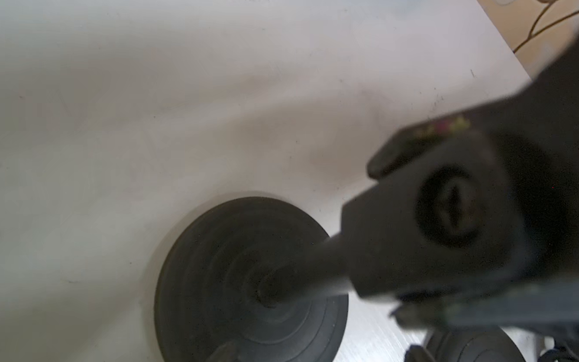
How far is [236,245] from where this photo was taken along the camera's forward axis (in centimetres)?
17.0

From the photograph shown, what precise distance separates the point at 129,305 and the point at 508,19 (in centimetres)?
72.3

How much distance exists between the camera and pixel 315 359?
0.159m

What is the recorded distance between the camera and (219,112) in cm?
21.6

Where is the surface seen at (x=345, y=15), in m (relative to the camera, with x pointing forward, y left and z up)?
(0.321, -0.063, 0.169)

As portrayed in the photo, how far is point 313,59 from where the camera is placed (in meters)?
0.274

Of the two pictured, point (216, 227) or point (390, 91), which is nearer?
point (216, 227)

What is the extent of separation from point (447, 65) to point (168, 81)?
1.113 ft

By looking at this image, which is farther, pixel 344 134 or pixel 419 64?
pixel 419 64

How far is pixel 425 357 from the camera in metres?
0.076

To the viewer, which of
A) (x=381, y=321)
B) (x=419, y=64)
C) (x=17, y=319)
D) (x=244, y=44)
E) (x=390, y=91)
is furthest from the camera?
(x=419, y=64)

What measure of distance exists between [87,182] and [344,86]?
0.211m

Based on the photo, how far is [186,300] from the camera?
0.150 m

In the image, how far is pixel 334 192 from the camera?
0.739 ft

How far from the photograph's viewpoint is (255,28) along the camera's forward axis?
26.2 cm

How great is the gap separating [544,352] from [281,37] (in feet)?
1.209

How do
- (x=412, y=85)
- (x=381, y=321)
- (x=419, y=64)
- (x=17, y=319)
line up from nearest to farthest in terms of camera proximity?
(x=17, y=319)
(x=381, y=321)
(x=412, y=85)
(x=419, y=64)

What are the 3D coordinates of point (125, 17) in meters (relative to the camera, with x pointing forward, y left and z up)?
(0.220, 0.111, 0.105)

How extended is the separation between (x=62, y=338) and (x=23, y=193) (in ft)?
0.227

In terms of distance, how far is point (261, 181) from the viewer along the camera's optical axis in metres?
0.207

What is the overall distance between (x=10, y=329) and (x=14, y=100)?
0.110m

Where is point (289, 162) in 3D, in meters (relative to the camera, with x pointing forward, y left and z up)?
(0.221, -0.001, 0.013)

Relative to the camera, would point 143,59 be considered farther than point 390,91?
No
